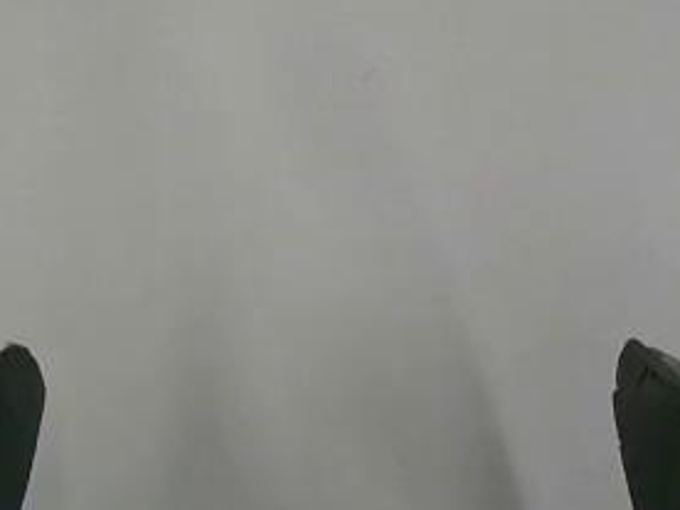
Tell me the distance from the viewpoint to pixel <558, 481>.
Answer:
20.2 cm.
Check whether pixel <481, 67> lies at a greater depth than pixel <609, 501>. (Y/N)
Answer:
Y.
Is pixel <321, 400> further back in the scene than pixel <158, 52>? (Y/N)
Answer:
N.
